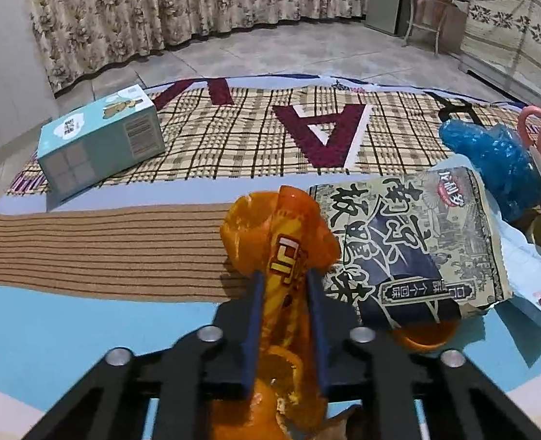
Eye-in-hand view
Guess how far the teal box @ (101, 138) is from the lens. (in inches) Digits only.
8.0
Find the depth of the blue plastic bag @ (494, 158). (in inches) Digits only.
6.6
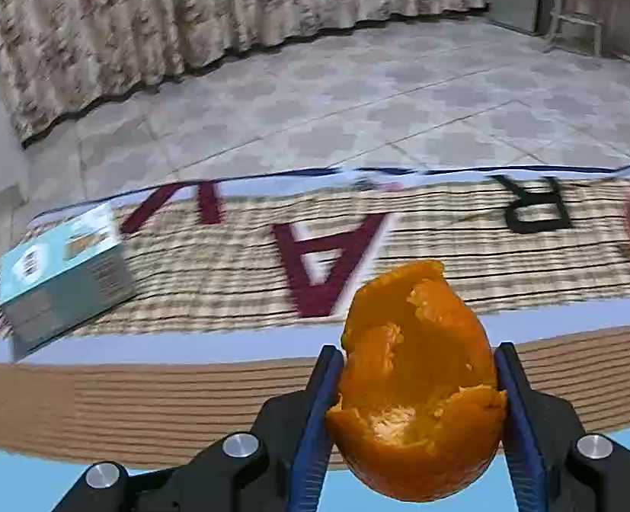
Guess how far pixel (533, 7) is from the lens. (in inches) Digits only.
87.4
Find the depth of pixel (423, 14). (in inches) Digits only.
103.7
